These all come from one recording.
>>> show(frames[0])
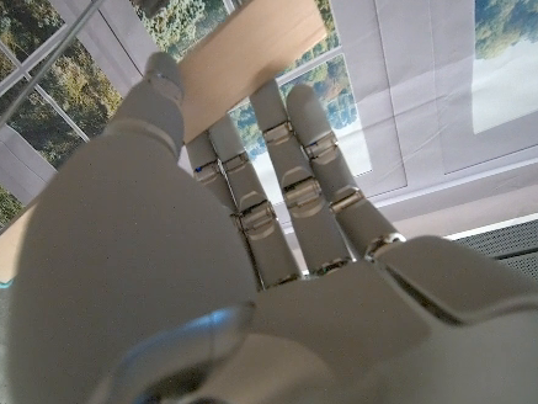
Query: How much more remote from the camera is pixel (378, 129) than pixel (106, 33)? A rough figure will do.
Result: 0.09 m
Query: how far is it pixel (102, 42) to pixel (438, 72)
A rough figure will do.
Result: 0.49 m
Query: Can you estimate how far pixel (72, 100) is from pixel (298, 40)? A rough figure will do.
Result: 0.48 m
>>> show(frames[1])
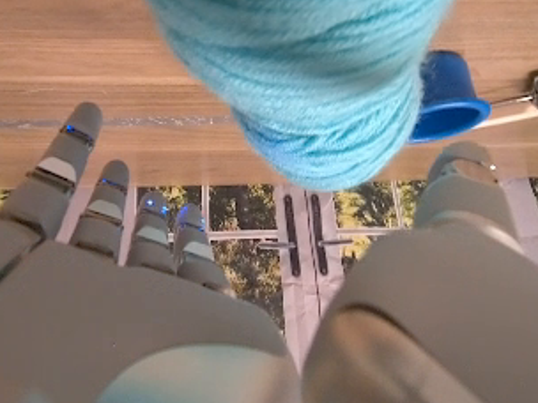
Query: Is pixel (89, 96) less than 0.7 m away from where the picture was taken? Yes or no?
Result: yes
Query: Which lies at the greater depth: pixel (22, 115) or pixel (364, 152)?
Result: pixel (22, 115)
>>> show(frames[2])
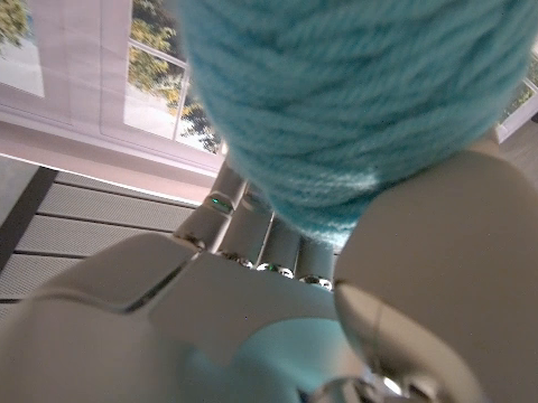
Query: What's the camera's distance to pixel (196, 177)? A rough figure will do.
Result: 0.86 m
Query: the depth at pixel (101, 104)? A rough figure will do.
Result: 0.68 m
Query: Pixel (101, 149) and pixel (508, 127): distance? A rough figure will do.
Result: 1.34 m
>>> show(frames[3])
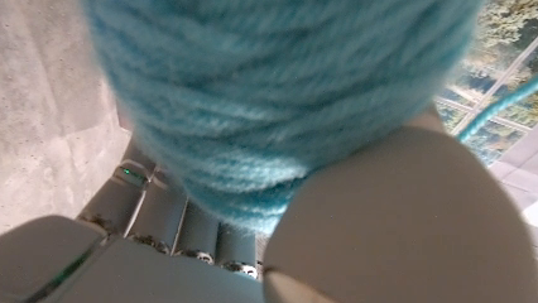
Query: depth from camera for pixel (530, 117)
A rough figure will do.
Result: 0.66 m
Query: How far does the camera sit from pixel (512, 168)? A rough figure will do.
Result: 0.72 m
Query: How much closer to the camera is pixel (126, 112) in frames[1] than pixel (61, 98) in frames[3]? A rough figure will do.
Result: 0.31 m
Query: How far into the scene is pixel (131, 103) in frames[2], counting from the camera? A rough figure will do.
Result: 0.68 m
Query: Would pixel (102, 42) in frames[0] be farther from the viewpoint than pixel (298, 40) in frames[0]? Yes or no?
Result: yes
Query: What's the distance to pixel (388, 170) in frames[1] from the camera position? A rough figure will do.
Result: 0.66 m
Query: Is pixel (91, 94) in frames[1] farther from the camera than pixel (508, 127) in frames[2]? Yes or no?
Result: no
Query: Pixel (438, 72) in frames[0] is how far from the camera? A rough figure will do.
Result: 0.42 m
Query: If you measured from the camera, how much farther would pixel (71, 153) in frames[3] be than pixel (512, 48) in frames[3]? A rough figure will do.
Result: 0.17 m
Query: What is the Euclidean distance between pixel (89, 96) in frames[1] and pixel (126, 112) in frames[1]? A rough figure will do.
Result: 0.04 m
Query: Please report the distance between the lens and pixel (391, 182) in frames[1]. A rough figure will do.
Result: 0.74 m
